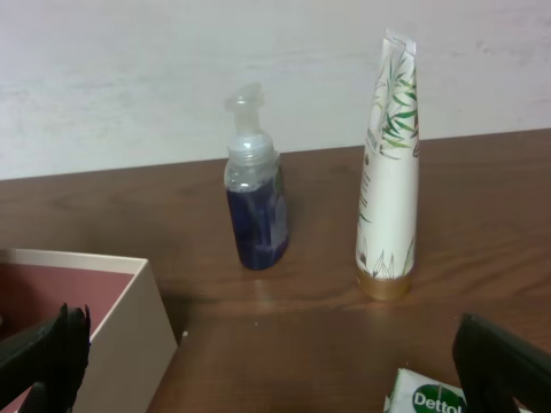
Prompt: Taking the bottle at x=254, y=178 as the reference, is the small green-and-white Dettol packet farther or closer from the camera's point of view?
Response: Closer.

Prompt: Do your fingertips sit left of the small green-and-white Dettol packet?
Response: Yes.

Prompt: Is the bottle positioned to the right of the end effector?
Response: No.

